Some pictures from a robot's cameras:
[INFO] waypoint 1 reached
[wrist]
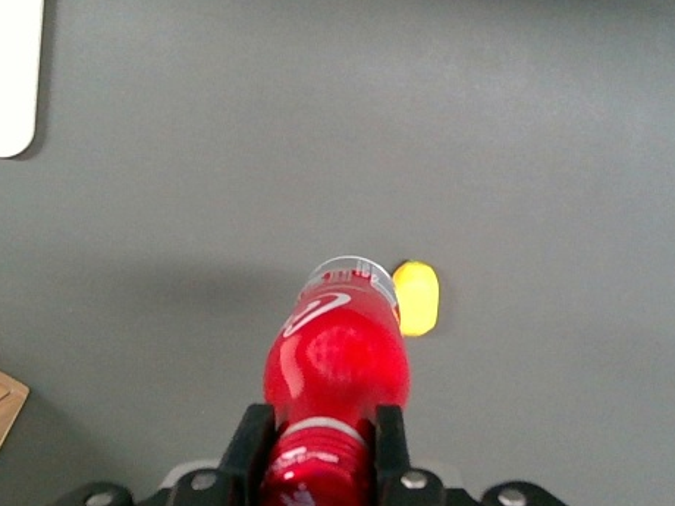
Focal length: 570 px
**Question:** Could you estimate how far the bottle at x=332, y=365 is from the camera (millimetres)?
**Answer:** 161 mm.

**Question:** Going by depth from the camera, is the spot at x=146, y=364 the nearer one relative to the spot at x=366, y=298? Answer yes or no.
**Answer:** No.

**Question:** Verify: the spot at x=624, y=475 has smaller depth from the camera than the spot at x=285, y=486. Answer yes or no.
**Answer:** No.

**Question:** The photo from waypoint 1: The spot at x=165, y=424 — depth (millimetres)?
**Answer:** 664 mm.

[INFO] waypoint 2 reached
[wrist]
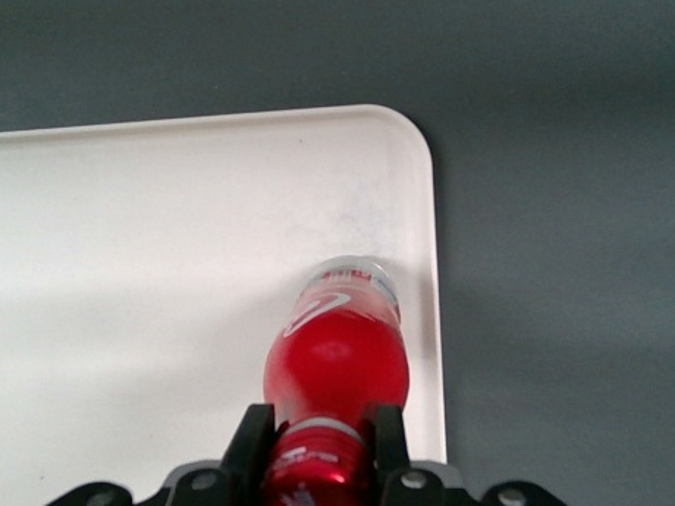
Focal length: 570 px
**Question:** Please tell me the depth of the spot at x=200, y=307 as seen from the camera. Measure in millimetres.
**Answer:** 323 mm.

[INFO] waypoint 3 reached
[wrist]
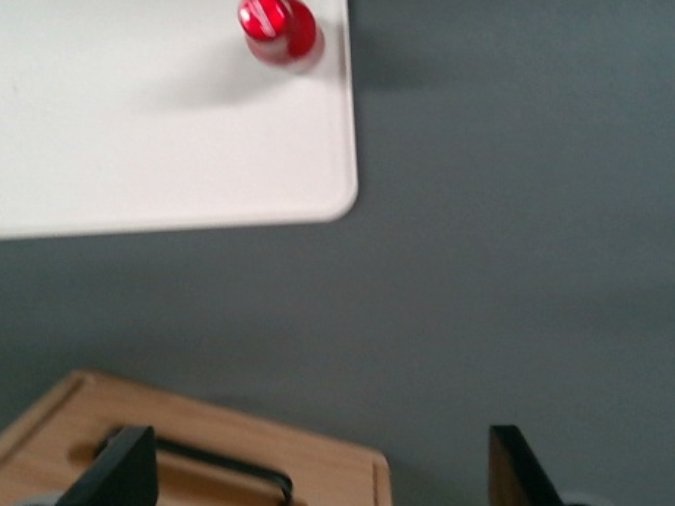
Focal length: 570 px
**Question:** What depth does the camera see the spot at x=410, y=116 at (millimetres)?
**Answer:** 516 mm.

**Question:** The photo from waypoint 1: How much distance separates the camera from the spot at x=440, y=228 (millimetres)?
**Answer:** 604 mm.

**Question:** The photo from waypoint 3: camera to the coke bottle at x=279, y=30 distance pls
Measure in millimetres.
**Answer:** 326 mm.

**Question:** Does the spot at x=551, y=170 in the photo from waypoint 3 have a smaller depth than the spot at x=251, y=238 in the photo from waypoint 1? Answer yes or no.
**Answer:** Yes.

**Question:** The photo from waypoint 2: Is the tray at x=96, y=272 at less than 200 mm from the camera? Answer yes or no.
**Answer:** No.

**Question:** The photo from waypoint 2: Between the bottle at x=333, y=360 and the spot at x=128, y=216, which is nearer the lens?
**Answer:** The bottle at x=333, y=360.

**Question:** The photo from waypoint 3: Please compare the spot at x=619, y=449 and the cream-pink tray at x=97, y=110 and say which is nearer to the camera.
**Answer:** The cream-pink tray at x=97, y=110.

